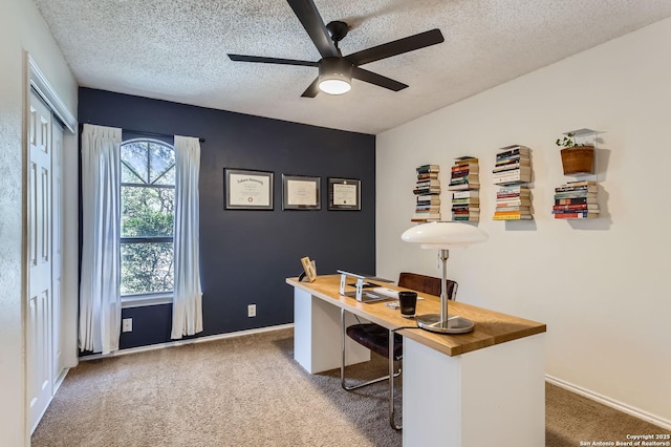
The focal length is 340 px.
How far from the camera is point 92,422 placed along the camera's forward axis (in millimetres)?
2100

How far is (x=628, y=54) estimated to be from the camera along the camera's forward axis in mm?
2164

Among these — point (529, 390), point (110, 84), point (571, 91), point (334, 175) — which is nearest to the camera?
point (529, 390)

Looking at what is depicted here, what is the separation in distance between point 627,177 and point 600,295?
80 cm

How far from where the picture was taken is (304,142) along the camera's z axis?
4.09 meters

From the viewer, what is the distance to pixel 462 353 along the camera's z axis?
1.34 m

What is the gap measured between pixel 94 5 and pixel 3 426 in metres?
2.16

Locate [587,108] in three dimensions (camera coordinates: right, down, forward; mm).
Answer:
(1775, -808, 2373)

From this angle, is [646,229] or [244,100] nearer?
[646,229]

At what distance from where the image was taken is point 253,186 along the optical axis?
375 centimetres

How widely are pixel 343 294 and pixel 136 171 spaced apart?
2.50 metres

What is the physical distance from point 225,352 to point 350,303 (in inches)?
69.4

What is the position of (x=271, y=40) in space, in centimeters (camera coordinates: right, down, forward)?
(-43, -122, 226)

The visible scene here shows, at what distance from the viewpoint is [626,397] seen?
7.10 ft

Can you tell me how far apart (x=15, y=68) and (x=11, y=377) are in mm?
1425

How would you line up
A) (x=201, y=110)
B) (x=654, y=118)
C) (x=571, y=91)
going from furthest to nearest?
(x=201, y=110), (x=571, y=91), (x=654, y=118)

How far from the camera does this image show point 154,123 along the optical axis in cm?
331

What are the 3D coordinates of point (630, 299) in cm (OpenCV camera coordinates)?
(188, 48, 215)

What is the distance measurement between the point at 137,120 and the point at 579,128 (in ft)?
12.3

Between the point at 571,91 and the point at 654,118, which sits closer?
the point at 654,118

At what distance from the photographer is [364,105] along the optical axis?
3.48m

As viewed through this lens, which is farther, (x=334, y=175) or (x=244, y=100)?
(x=334, y=175)

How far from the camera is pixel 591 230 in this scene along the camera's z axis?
2342 millimetres
